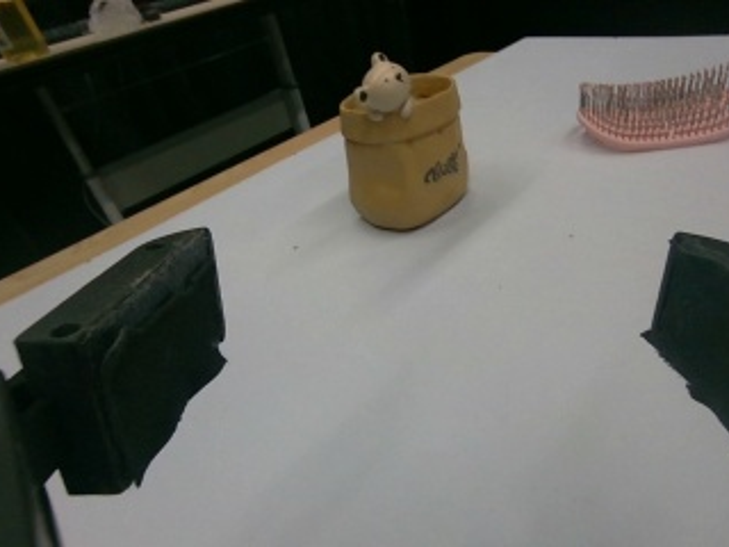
Prompt: Where in the image do you see the pot, and how far from the camera (in metres)?
Response: (404, 156), 0.30 metres

Prompt: Estimate the depth separation of the surface at (174, 30) relative to the surface at (648, 158). (Unit: metres) No need to be exact.
Response: about 0.77 metres

Prompt: What's the range from the camera to the surface at (333, 475), in metres? No need to be exact.
Response: about 0.19 metres

Prompt: Find the brush. Give the pixel, then the depth in metres.
Response: (673, 103), 0.35 metres

